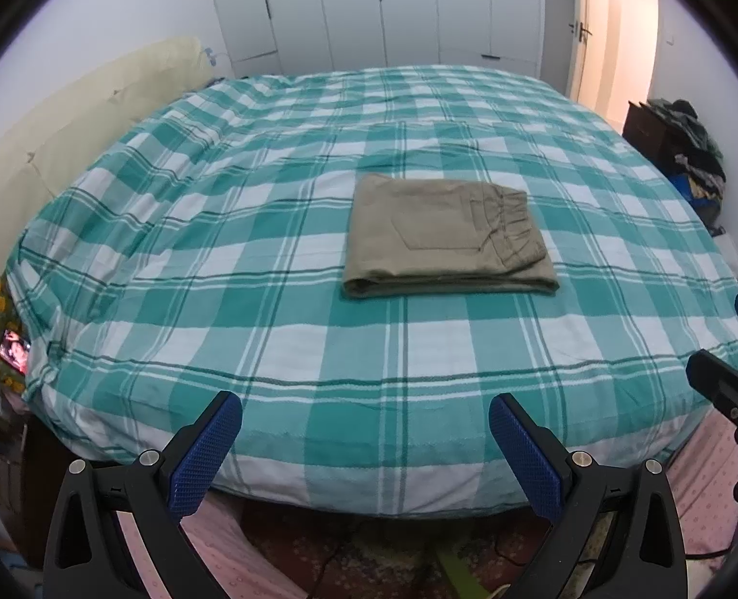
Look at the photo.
### What is the depth value of the patterned rug at pixel (368, 560)? Reply in plain English.
The distance from the camera to the patterned rug at pixel (368, 560) comes out to 19.8 in.

### Depth reading at the khaki pants at pixel (445, 236)? Reply in plain English.
The depth of the khaki pants at pixel (445, 236) is 16.0 in.

### farther from camera: pixel (287, 341) than the bed at pixel (223, 260)? Reply YES or NO.
NO

### Please give distance of the bed at pixel (223, 260) from the khaki pants at pixel (445, 236). Reply in plain English.
Taking depth into account, the bed at pixel (223, 260) and the khaki pants at pixel (445, 236) are 14.1 in apart.

